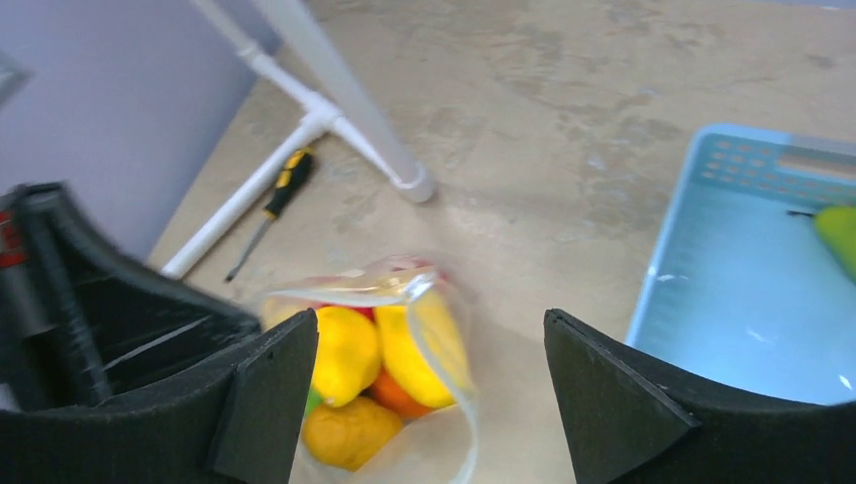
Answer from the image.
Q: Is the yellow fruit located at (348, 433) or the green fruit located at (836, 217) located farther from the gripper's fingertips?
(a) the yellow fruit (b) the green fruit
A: b
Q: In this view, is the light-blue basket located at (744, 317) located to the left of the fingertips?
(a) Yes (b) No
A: b
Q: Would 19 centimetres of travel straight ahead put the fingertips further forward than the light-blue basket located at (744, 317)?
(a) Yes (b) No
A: a
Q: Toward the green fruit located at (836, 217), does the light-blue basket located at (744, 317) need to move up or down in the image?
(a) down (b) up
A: b
